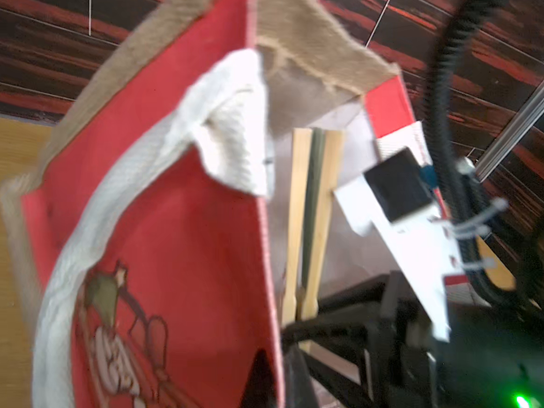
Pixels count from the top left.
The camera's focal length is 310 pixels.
The estimated depth of pixel [174, 244] from the camera is 103 mm.
The range from the camera to pixel [64, 43] is 470 mm.
The picture puts pixel [479, 47] at a depth of 625 mm.
Pixel [479, 47] and pixel [174, 244] are 757 mm apart.
Between pixel [512, 191] and pixel [48, 0], the distance is 1016 mm.
The camera's distance to pixel [512, 191] comes out to 790 mm.
Measured in 3D, the distance from pixel [379, 369] to pixel [239, 87] is 139 mm.
